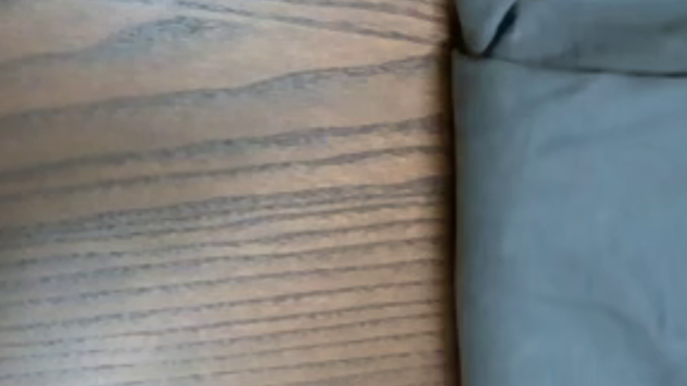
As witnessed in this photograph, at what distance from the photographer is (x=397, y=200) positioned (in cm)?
25.6

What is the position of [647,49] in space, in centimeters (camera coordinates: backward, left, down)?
(-26.5, -10.1, -4.8)

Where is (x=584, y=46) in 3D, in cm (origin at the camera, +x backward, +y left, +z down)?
(-25.8, -7.9, -4.7)

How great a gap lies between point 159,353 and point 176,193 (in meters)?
0.053

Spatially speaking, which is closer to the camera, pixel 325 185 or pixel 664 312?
pixel 325 185

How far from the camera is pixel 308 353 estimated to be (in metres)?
0.262

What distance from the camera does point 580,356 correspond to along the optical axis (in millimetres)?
294

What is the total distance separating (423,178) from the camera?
258 mm

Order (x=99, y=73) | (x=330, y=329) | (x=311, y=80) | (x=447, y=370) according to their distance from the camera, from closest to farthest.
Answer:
(x=99, y=73), (x=311, y=80), (x=330, y=329), (x=447, y=370)

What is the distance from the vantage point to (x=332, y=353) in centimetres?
26.5

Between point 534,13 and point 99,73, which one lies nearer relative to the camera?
point 99,73

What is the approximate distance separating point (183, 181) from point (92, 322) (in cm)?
5.1

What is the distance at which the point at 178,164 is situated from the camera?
0.744ft

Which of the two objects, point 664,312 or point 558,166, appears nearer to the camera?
point 558,166

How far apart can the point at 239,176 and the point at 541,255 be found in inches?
4.34

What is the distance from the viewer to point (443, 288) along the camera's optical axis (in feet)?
0.899

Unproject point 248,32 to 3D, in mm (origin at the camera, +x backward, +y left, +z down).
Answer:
(-223, 27, -45)

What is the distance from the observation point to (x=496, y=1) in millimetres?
243

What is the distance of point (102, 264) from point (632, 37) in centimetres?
18.6

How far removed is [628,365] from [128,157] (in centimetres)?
20.9

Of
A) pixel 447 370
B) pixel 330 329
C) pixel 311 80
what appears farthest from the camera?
pixel 447 370

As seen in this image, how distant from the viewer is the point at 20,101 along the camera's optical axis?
0.207 m

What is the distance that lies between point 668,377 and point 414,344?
0.118 m
